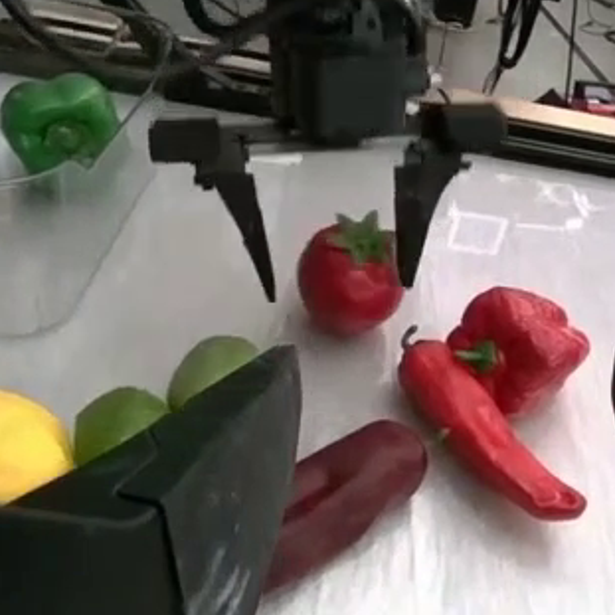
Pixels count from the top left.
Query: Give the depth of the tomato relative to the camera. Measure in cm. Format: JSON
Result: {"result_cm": 36.3}
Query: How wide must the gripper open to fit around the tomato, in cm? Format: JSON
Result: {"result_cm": 5.8}
